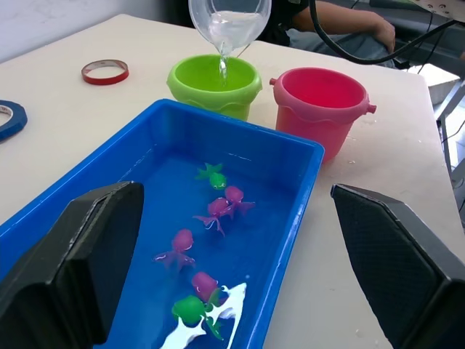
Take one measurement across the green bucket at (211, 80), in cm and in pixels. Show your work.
Physical size: about 11.5 cm
Opposite edges: (172, 69), (257, 94)
Size in pixels = sqrt((257 - 172)^2 + (94 - 69)^2) = 89 px
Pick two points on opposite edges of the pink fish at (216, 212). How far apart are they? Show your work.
Physical size: about 2.9 cm
Opposite edges: (210, 223), (224, 199)
Size in pixels = sqrt((224 - 210)^2 + (223 - 199)^2) = 28 px
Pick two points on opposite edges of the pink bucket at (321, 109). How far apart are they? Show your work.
Physical size: about 11.4 cm
Opposite edges: (282, 75), (347, 132)
Size in pixels = sqrt((347 - 282)^2 + (132 - 75)^2) = 86 px
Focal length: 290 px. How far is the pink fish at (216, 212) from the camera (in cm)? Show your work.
Distance from the camera = focal length * physical size / size in pixels = 290 * 2.9 / 28 = 30.0 cm
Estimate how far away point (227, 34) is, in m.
0.357
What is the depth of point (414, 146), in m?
0.454
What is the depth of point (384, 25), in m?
0.899
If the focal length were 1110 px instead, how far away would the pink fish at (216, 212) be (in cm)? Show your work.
Distance from the camera = focal length * physical size / size in pixels = 1110 * 2.9 / 28 = 115.0 cm
